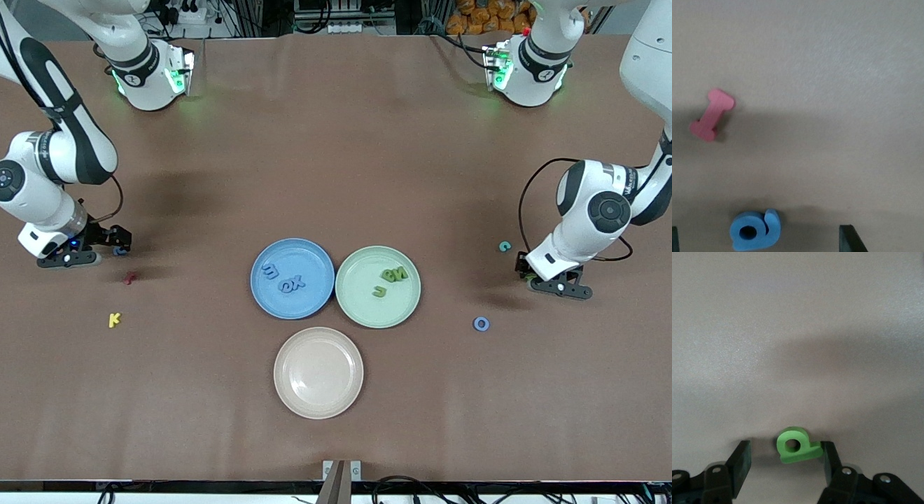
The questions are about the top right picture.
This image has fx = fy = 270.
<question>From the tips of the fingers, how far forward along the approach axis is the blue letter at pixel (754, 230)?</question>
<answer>1.5 centimetres along the approach axis.</answer>
